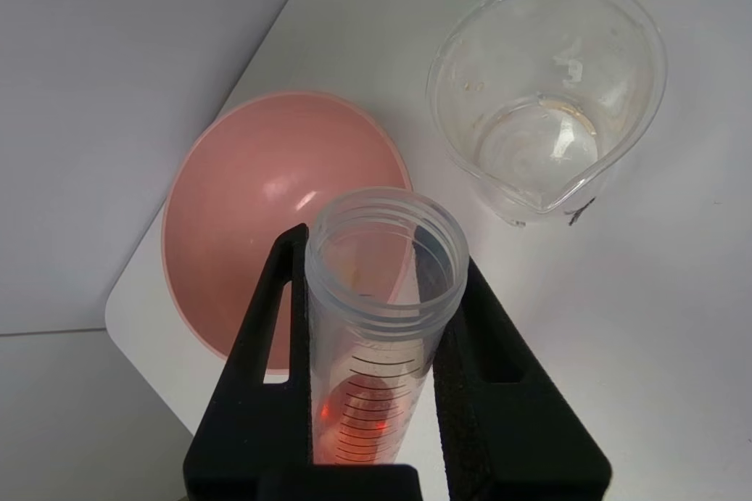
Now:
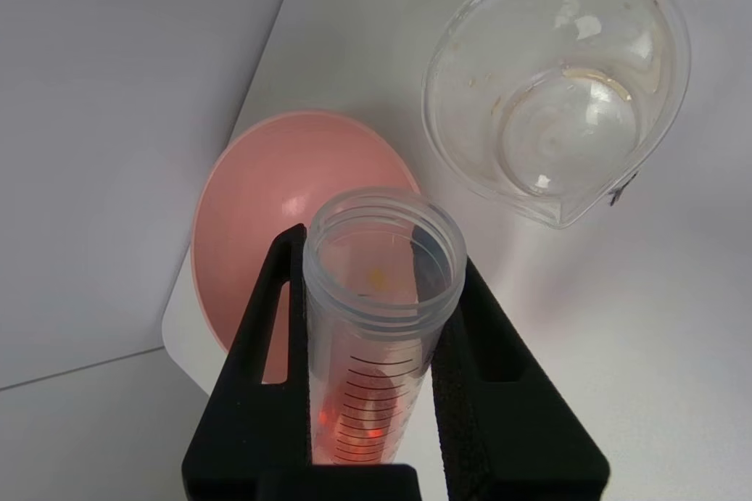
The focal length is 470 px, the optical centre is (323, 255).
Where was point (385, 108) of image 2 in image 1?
[372, 113]
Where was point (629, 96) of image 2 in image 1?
[594, 131]
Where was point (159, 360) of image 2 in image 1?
[97, 338]
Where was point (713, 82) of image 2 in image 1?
[663, 128]
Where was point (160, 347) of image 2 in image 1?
[101, 328]
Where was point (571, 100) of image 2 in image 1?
[544, 127]
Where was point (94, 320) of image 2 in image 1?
[37, 284]
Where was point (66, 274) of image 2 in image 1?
[18, 226]
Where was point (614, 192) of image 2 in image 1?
[573, 213]
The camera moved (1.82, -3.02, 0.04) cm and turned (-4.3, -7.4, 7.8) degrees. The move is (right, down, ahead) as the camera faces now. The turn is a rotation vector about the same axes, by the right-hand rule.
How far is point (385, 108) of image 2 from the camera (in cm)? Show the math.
In image 1: (372, 113)
Lens distortion: small
With the camera's turn undone = (372, 113) rotated by (4.3, 7.4, -7.8) degrees = (413, 60)
Parallax in y = 60 − 108 = -48 px
Pixels from centre = 60 − 255 = -195 px
Depth = (focal length × move down − pixels from centre × move ahead) ÷ parallax = (470 × (-3.02) − (-195) × 0.04) ÷ (-48) = (-1419.4 − (-7.8)) ÷ (-48) = -1411.6 ÷ (-48) = 29.4 cm
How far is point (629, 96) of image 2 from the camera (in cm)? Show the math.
In image 1: (594, 131)
Lens distortion: small
With the camera's turn undone = (594, 131) rotated by (4.3, 7.4, -7.8) degrees = (666, 35)
Parallax in y = 35 − 96 = -61 px
Pixels from centre = 35 − 255 = -220 px
Depth = (focal length × move down − pixels from centre × move ahead) ÷ parallax = (470 × (-3.02) − (-220) × 0.04) ÷ (-61) = (-1419.4 − (-8.8)) ÷ (-61) = -1410.6 ÷ (-61) = 23.1 cm
